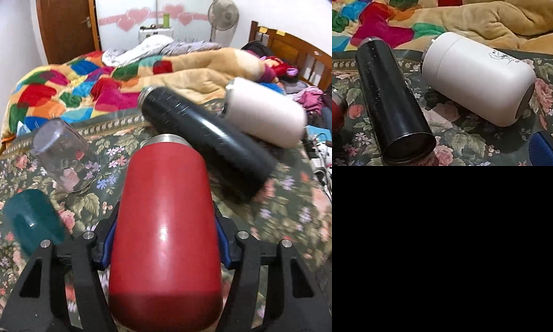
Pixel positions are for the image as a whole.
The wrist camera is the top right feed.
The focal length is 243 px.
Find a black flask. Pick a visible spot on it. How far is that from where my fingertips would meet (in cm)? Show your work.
Where the fingertips would meet: pixel (427, 132), depth ≈ 12.9 cm
Black flask: pixel (394, 109), depth ≈ 26.3 cm
Ahead = object depth − fingertip depth = 26.3 − 12.9 = 13.4 cm
Right of the fingertips ≈ -3.4 cm
Down from the fingertips ≈ 1.1 cm
Distance = √(ahead² + right² + down²) = √(13.4² + (-3.4)² + 1.1²) = 13.9 cm
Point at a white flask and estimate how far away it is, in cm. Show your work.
Position in the image: (480, 77)
Edges: (466, 108), (488, 46)
Size in pixels = √((488 − 466)² + (108 − 46)²) = 66 px
Real size ≈ 7.9 cm
Distance = focal length × real size / size in pixels = 243 × 7.9 / 66 = 29.1 cm
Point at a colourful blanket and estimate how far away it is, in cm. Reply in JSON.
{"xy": [363, 11], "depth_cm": 74.8}
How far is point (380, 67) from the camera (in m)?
0.319
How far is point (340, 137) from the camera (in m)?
0.311
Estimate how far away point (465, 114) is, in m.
0.317
